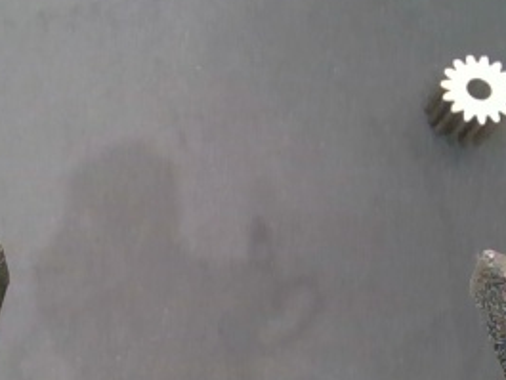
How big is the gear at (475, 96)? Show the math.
Actual span ~ 4.5 cm
Edges: (454, 138), (492, 63)
Span in the image = sqrt((492 - 454)**2 + (138 - 63)**2) = 84 px
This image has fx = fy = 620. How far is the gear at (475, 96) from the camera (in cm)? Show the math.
Distance = focal length * actual span / span in the image = 620 * 4.5 / 84 = 33.2 cm
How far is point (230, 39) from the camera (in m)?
0.379
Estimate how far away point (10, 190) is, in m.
0.353
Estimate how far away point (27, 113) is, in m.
0.365
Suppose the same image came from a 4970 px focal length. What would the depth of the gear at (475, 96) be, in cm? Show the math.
Distance = focal length * actual span / span in the image = 4970 * 4.5 / 84 = 266.2 cm
